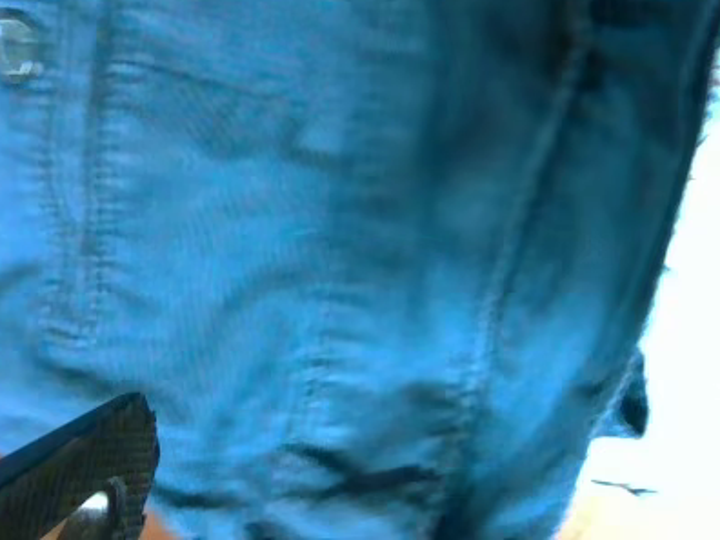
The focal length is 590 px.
My fingers vs the dark garment located at (282, 122): how far apart, left to right in centimetres? Answer in a sentence. I need to move sideways to line up with the dark garment located at (282, 122), and the move is 5.5 centimeters to the left.
How much should the hand move up or down, in its own frame, to line up with the dark garment located at (282, 122) in centimetres? Answer in a sentence. For the arm to point straight at the dark garment located at (282, 122), its up/down shift in the gripper's own frame is 1.2 centimeters up.
If I'm looking through this camera, how far away is the dark garment located at (282, 122) in centimetres? Answer in a sentence. The camera sees the dark garment located at (282, 122) at a depth of 20.1 centimeters.
